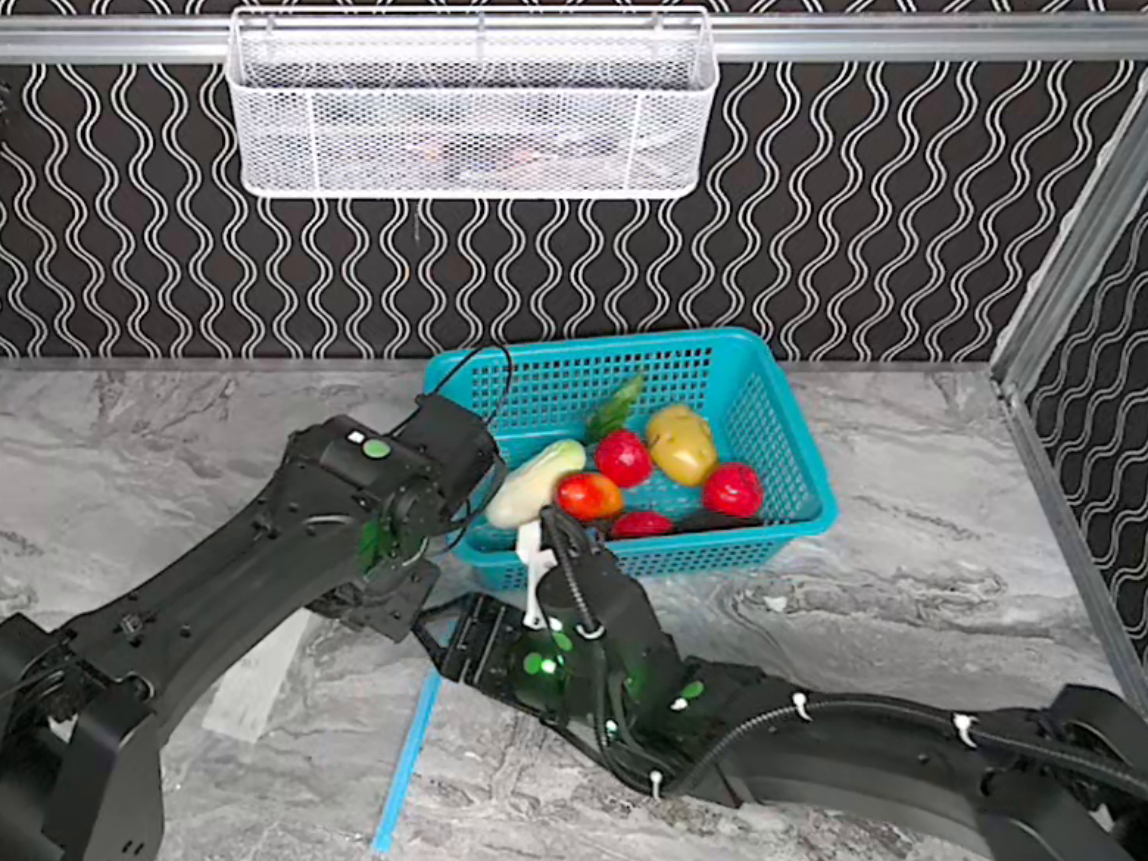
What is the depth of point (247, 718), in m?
0.961
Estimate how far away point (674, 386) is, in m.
1.146
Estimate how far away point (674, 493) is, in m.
1.118
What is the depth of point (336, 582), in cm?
60.9
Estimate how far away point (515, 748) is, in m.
0.949
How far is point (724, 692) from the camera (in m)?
0.663
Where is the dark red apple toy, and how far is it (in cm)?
(624, 459), 107.9 cm
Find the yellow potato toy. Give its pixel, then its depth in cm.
(679, 443), 110.3 cm
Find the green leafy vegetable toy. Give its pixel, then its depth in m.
(611, 417), 1.116 m
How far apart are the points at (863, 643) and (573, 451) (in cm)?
32.4
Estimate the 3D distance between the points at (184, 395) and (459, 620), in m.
0.548
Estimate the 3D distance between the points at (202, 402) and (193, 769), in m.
0.419
